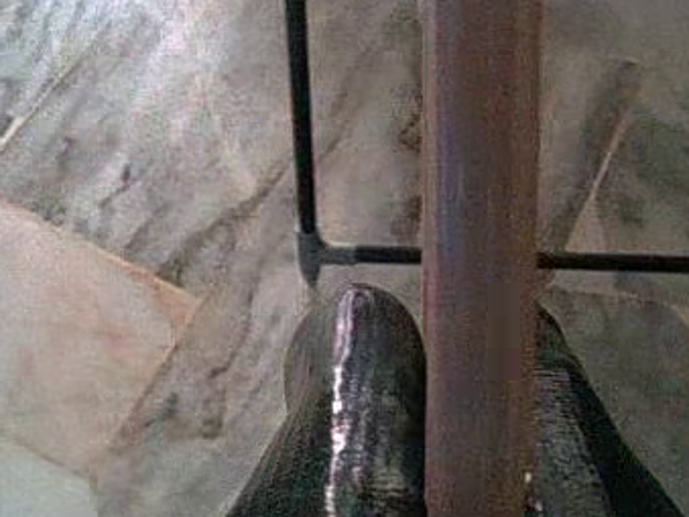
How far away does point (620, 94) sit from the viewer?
0.863 metres

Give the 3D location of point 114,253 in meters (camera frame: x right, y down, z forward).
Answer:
(-0.224, -0.004, 0.806)

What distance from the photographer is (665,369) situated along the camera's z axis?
28.62 inches

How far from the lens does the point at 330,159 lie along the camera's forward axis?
33.16 inches

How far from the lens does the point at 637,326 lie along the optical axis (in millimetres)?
746

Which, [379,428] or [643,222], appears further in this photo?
[643,222]

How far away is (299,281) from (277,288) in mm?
22

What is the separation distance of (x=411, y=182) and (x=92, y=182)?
1.064ft

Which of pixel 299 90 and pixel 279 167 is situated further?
pixel 279 167

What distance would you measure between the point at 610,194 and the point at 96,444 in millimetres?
539

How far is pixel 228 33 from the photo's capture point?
0.923m

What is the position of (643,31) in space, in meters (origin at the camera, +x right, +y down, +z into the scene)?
(0.326, -0.247, 0.897)

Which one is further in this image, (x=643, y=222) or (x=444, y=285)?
(x=643, y=222)

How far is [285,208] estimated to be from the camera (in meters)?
0.818

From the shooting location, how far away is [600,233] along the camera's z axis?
31.12 inches

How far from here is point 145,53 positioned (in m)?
0.915

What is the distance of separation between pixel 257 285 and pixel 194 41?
312 millimetres

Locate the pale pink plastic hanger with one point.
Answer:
(480,202)
